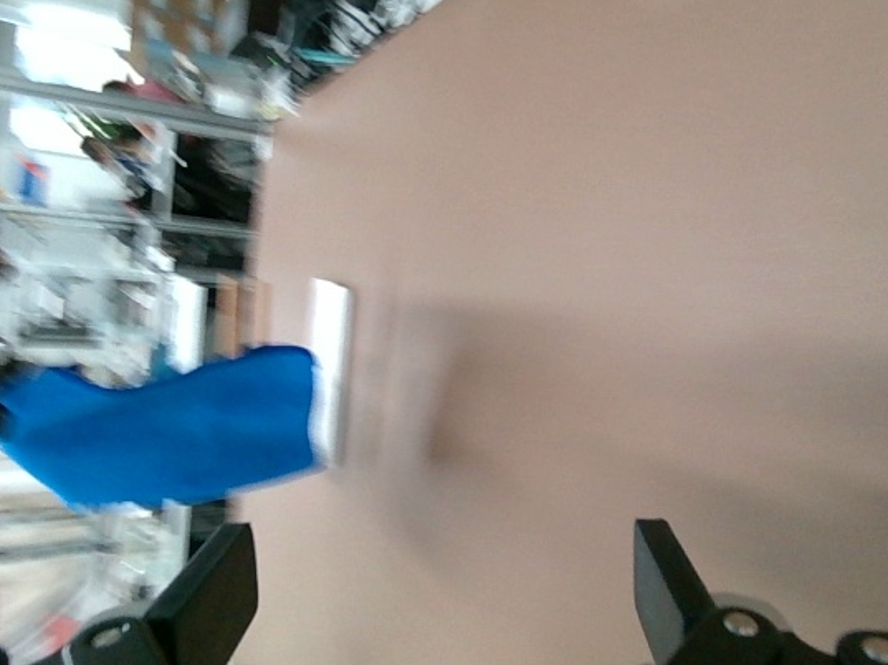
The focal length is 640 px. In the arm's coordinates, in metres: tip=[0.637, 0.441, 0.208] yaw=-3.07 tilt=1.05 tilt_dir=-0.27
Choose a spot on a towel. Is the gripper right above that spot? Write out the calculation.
Towel: at (169, 429)
Going straight down, the gripper lands at: (873, 479)
Error right in the picture ≈ -0.412 m
Error up in the picture ≈ 0.023 m
Picture right, in the arm's axes = (cos(yaw), sin(yaw)) = (cos(-3.07), sin(-3.07)) = (-0.997, -0.072)
Picture up, in the arm's axes = (-sin(yaw), cos(yaw)) = (0.072, -0.997)
Move = error right × picture right + error up × picture up = -0.412 × (-0.997, -0.072) + 0.023 × (0.072, -0.997) = (0.412, 0.007) m
Goal = tip + move = (0.637, 0.441) + (0.412, 0.007) = (1.049, 0.448) m
Distance to move = √(0.412² + 0.007²) = 0.412 m
Lined up (within 0.02 m)? 0.412 ≥ 0.02, so no
